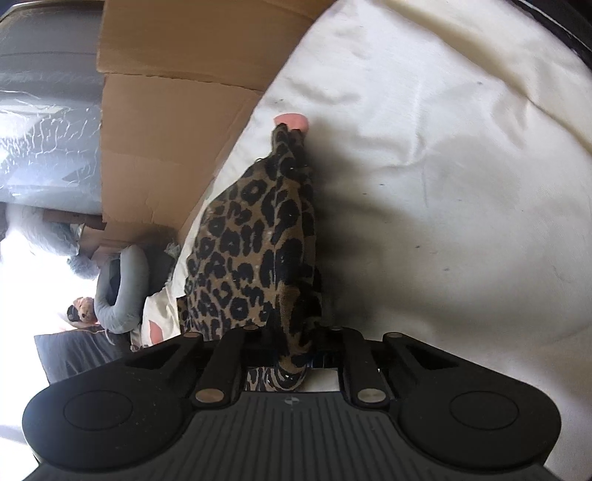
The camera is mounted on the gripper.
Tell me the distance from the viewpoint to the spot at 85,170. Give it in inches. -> Estimated at 16.1 inches.
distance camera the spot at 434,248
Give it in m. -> It's 0.104 meters away.
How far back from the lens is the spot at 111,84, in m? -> The spot at 111,84 sits about 0.216 meters away.
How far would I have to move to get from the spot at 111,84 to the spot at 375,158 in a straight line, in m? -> 0.301 meters or so.
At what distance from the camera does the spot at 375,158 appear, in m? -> Maybe 0.135 meters.
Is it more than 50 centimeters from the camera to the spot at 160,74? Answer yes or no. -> No
